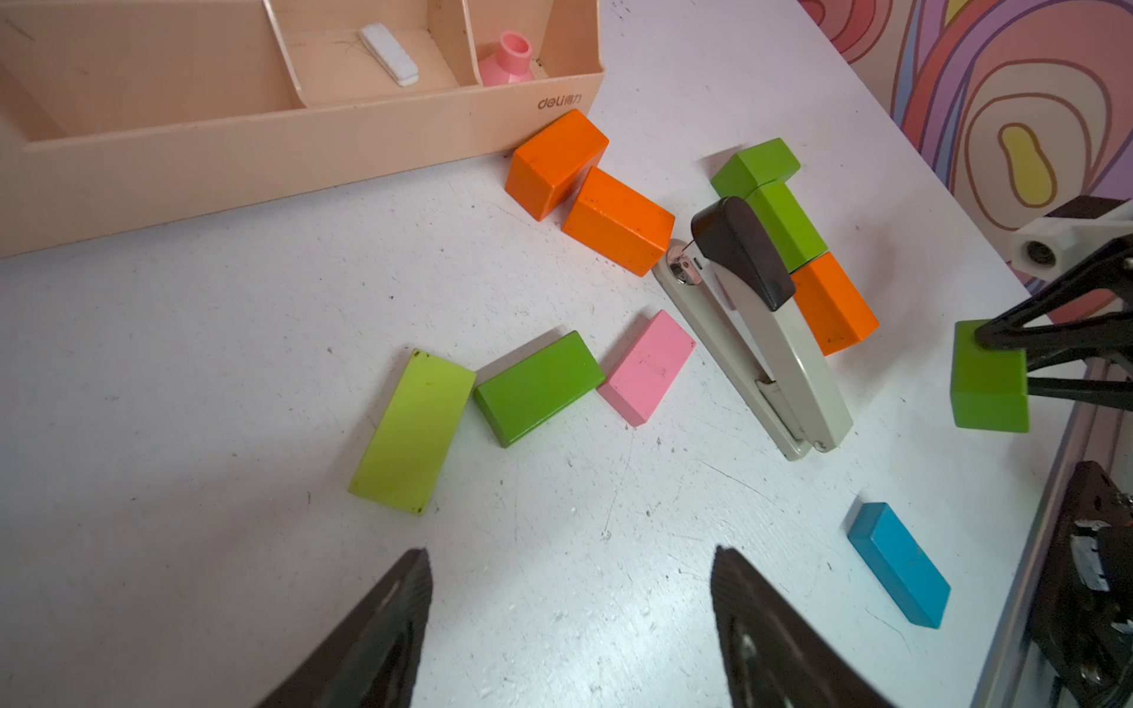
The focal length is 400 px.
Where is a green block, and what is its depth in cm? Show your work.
Location: (399, 468)
Opposite edges: (381, 419), (448, 447)
Size in the image = √((448 - 381)² + (447 - 419)²) = 73 px
Actual size ≈ 2.9 cm
Distance = focal length · actual size / size in the image = 400 · 2.9 / 73 = 15.9 cm
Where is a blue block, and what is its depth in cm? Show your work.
Location: (914, 583)
Opposite edges: (880, 582), (921, 550)
Size in the image = √((921 - 880)² + (582 - 550)²) = 52 px
Actual size ≈ 3.1 cm
Distance = focal length · actual size / size in the image = 400 · 3.1 / 52 = 23.8 cm
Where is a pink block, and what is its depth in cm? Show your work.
Location: (639, 382)
Opposite edges: (628, 352), (670, 385)
Size in the image = √((670 - 628)² + (385 - 352)²) = 53 px
Actual size ≈ 2.8 cm
Distance = focal length · actual size / size in the image = 400 · 2.8 / 53 = 21.1 cm
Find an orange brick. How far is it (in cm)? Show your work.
Location: (552, 160)
Opposite edges: (516, 199), (591, 123)
Size in the image = √((591 - 516)² + (199 - 123)²) = 107 px
Actual size ≈ 6.4 cm
Distance = focal length · actual size / size in the image = 400 · 6.4 / 107 = 23.9 cm
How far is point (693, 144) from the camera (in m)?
0.318
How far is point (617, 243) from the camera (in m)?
0.235
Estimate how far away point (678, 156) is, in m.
0.307
